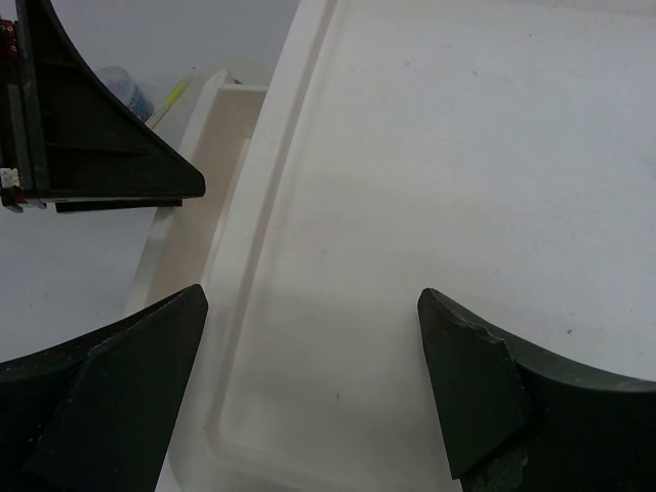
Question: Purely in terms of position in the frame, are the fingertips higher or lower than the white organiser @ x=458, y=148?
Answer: Lower.

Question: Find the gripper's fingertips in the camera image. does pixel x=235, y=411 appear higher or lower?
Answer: Lower.

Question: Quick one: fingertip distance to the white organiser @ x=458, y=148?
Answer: About 9.1 cm.

